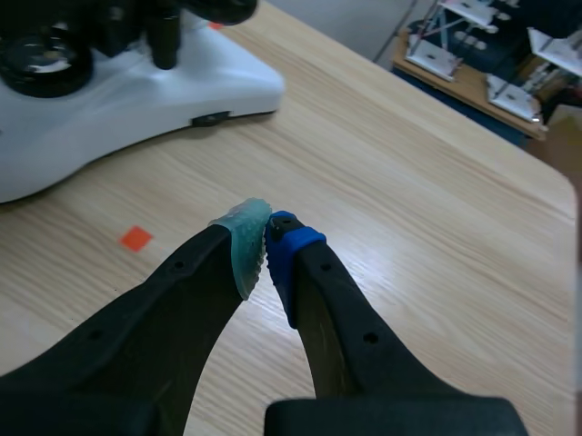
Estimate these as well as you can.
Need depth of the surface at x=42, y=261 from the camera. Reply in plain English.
The range from the camera to the surface at x=42, y=261 is 266 mm.
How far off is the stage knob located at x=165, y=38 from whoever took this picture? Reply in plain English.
The camera is separated from the stage knob located at x=165, y=38 by 252 mm.
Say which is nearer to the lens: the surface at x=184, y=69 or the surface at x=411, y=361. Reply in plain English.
Looking at the surface at x=184, y=69 and the surface at x=411, y=361, what sits nearer the lens is the surface at x=411, y=361.
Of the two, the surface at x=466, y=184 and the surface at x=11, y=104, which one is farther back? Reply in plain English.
From the camera's viewpoint, the farther of the surface at x=466, y=184 and the surface at x=11, y=104 is the surface at x=466, y=184.
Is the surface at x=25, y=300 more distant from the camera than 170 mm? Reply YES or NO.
YES
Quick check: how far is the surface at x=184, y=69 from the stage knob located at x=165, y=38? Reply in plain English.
The straight-line distance between the surface at x=184, y=69 and the stage knob located at x=165, y=38 is 66 mm.
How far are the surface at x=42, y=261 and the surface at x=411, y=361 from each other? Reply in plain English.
The real-world distance between the surface at x=42, y=261 and the surface at x=411, y=361 is approximately 296 mm.
